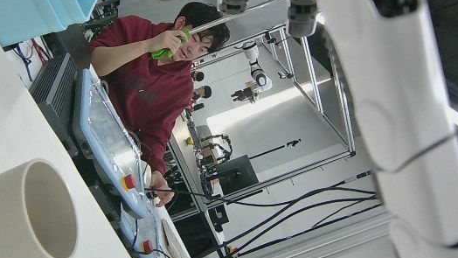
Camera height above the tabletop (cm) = 24.6
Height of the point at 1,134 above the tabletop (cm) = 0.0
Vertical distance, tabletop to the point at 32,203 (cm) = 8.1
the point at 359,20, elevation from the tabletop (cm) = 27.7
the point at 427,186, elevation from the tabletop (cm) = 28.0
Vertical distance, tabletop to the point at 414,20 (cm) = 28.4
